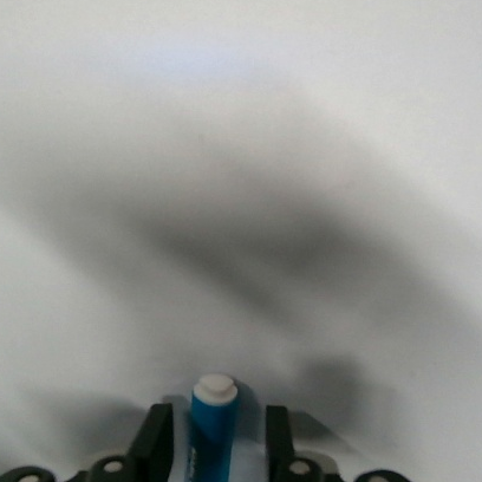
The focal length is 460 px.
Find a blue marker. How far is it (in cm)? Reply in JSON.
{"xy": [212, 455], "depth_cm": 15.6}
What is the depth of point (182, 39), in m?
0.14
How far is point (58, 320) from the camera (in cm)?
16.3
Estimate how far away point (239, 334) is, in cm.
16.0
